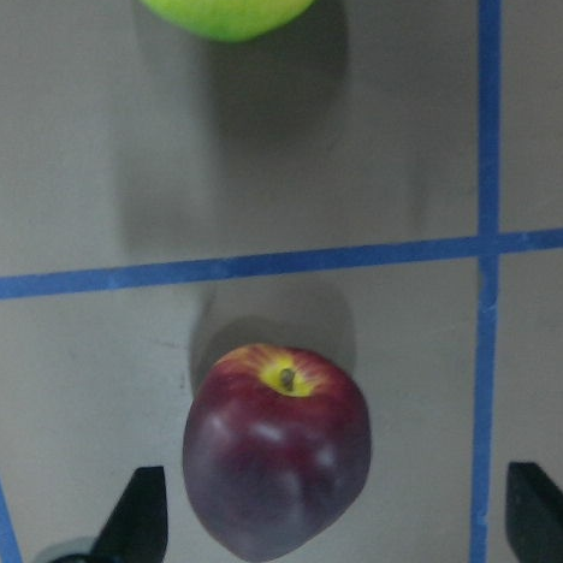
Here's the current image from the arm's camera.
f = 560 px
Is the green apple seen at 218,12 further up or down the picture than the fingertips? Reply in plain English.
In the picture, the green apple seen at 218,12 appears further up.
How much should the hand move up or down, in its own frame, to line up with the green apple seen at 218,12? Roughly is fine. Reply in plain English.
Seen from the wrist camera, the green apple seen at 218,12 sits off the gripper axis vertically, at 14 centimetres up.
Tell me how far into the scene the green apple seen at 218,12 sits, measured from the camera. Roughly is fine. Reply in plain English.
The green apple seen at 218,12 appears at a camera distance of 17 centimetres.
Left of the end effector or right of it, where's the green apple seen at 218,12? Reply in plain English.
To center on the green apple seen at 218,12, the arm must translate left.
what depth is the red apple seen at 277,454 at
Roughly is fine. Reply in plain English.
The camera sees the red apple seen at 277,454 at a depth of 19 centimetres.
